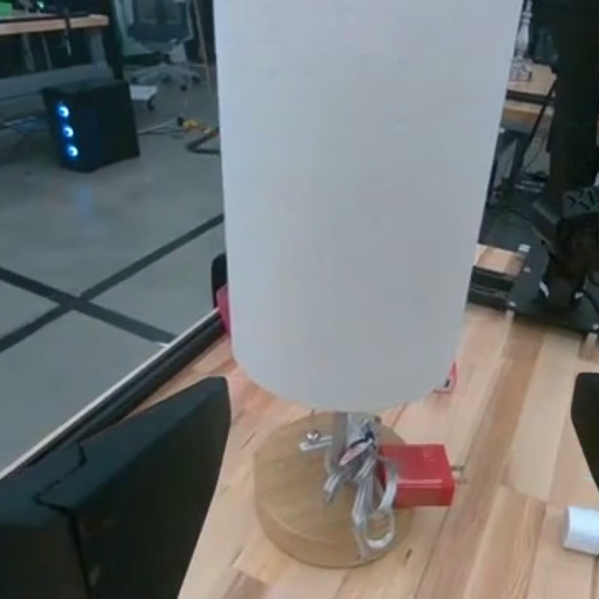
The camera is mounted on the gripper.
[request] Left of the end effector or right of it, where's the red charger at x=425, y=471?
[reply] right
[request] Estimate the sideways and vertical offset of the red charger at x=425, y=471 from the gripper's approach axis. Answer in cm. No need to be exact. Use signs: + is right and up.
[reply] 4, -22
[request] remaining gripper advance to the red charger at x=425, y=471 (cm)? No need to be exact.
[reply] 27
